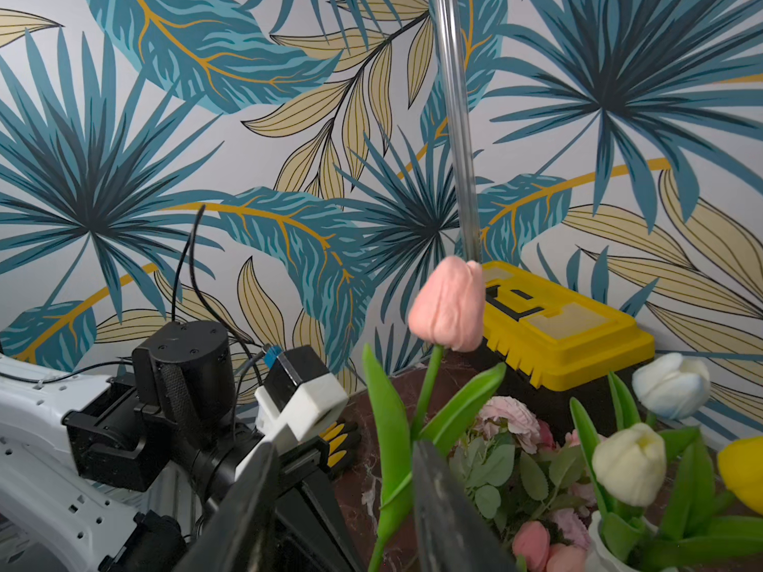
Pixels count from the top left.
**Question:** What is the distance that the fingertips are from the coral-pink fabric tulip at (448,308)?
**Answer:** 0.086 m

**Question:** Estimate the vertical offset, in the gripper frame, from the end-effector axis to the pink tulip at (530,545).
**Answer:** Down: 0.342 m

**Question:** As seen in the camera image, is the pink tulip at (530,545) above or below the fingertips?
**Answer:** Below

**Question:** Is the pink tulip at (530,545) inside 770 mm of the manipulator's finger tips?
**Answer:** Yep

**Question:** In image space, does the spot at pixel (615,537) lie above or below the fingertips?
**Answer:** Below

